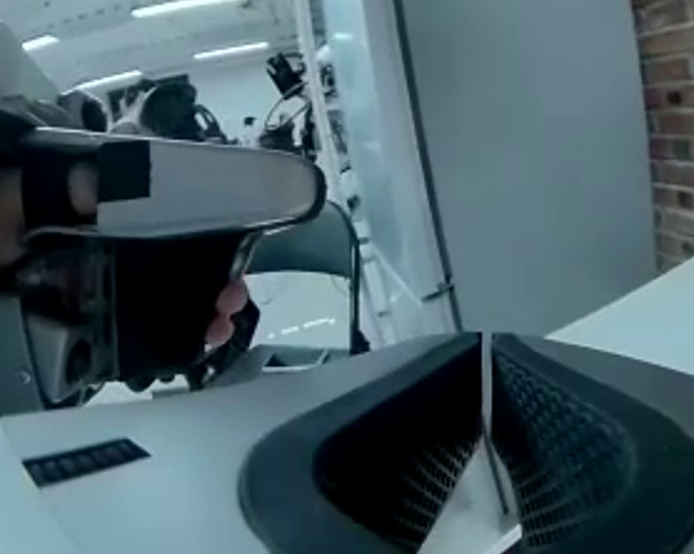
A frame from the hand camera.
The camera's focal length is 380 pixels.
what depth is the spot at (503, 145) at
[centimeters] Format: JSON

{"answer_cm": 50.9}

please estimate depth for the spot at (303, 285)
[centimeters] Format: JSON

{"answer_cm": 261.1}

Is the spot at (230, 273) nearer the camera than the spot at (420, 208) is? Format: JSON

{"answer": true}

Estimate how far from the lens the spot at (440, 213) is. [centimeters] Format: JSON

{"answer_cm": 53.7}

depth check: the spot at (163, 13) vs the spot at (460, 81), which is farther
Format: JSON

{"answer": "spot at (163, 13)"}

